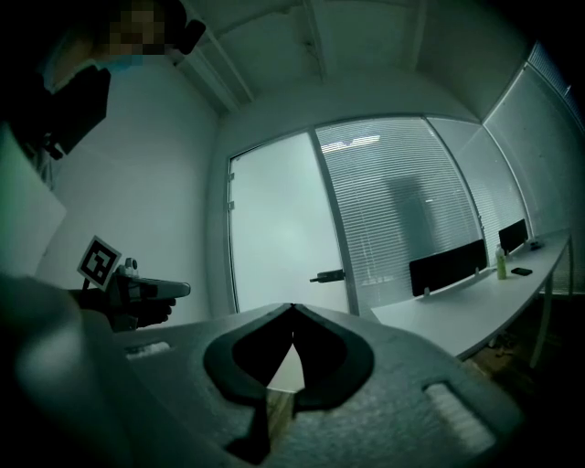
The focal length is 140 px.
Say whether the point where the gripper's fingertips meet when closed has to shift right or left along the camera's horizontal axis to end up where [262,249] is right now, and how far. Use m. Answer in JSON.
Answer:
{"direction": "left", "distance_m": 0.244}

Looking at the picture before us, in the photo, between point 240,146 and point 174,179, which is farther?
point 240,146

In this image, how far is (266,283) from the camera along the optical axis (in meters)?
1.00

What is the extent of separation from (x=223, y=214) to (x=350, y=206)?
111.5 cm

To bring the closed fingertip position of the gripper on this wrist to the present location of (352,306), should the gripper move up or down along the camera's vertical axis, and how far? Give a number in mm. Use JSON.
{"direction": "down", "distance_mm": 429}

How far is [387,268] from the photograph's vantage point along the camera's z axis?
2.600 ft

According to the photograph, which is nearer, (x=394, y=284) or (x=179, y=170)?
(x=394, y=284)

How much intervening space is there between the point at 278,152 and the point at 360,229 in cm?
101.9

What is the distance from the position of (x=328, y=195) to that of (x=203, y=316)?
4.820 feet

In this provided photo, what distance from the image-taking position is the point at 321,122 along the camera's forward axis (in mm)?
1123

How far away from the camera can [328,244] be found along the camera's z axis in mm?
930

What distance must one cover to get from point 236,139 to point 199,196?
824 mm

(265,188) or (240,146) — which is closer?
(265,188)

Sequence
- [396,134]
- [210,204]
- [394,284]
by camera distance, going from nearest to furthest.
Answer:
[394,284]
[396,134]
[210,204]

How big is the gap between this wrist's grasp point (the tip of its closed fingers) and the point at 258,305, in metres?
1.06

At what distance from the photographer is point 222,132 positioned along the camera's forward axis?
1.54 m

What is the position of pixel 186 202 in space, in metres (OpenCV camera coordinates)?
(-0.998, -0.285, 1.066)

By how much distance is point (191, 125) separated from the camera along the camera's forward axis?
111.9cm

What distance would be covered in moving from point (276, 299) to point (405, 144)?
168.9 cm

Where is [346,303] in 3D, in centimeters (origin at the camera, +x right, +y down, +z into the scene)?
(34.9, 46.7, 82.5)

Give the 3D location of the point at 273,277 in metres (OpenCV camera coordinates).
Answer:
(-0.156, 0.333, 0.995)

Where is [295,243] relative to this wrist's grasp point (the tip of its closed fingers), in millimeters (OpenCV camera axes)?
(15, 23, 888)

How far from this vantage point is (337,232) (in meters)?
0.91

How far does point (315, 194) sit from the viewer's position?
1019 millimetres

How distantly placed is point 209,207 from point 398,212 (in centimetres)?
168.4

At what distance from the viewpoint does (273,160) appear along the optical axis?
1193 millimetres

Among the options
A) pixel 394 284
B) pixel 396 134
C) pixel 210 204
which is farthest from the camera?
pixel 210 204
